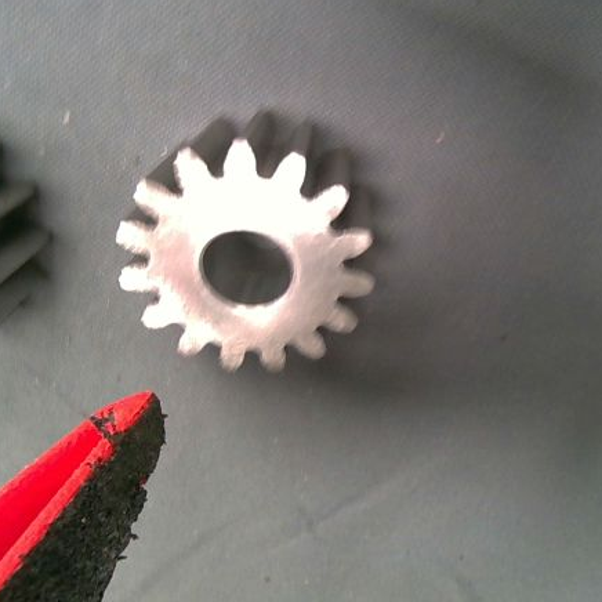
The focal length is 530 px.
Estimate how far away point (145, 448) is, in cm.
8.7
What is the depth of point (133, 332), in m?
0.12
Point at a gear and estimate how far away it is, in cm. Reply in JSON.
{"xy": [211, 207], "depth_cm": 8.4}
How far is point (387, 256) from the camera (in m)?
0.12
